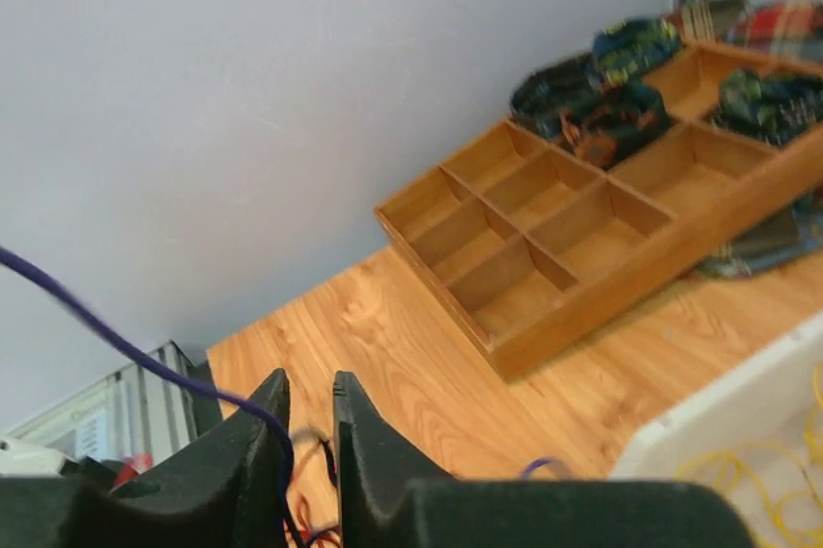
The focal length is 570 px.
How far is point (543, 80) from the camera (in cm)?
58.5
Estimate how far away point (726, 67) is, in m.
0.508
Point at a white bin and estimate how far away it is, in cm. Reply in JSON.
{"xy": [750, 408], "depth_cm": 31.6}
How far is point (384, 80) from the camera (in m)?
0.593
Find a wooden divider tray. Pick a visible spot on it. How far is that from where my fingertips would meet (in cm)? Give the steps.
Where the fingertips would meet: pixel (313, 386), depth ≈ 14.9 cm
Wooden divider tray: pixel (540, 239), depth ≈ 49.6 cm
Forward = object depth − fingertip depth = 49.6 − 14.9 = 34.7 cm
Right of the fingertips ≈ 18.6 cm
Down from the fingertips ≈ -8.3 cm
Straight-line distance = √(forward² + right² + down²) = √(34.7² + 18.6² + (-8.3)²) = 40.2 cm
